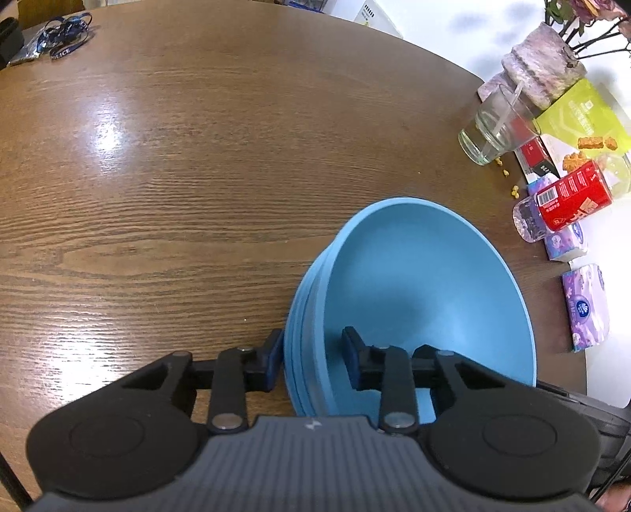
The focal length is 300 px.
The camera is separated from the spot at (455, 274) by 182 millimetres.
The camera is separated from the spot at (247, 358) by 104 millimetres.
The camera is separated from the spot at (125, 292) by 174 millimetres.
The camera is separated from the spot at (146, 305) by 178 millimetres.
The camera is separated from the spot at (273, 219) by 230 millimetres.
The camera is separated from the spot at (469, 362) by 90 millimetres.
